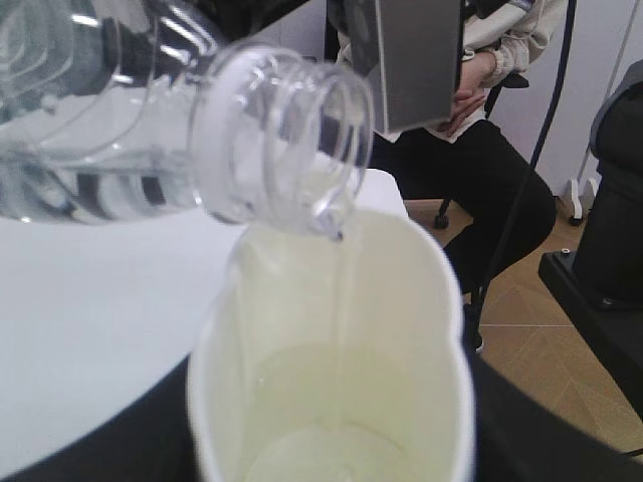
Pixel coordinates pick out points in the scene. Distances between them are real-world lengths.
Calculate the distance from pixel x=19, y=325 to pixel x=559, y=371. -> ~1204 millimeters
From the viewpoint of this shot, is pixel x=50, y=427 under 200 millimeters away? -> No.
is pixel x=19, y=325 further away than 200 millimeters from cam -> Yes.
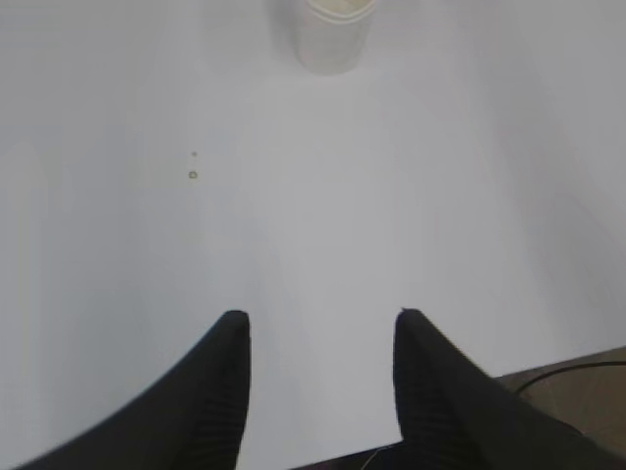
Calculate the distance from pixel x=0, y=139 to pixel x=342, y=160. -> ~259 millimeters
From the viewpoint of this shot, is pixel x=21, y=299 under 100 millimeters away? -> No.
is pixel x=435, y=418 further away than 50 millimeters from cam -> Yes.
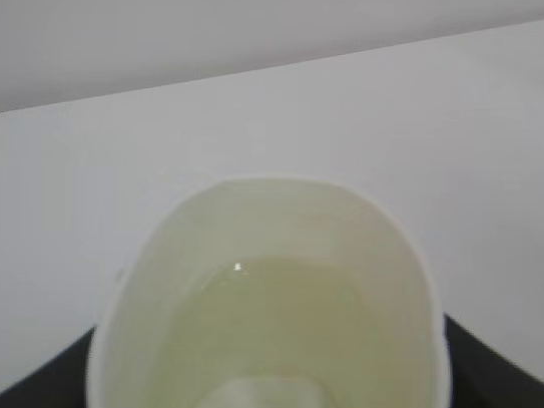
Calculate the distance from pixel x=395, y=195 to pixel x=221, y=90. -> ~164 millimeters
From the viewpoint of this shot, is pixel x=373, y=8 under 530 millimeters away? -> Yes.
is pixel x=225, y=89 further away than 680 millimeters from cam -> No.
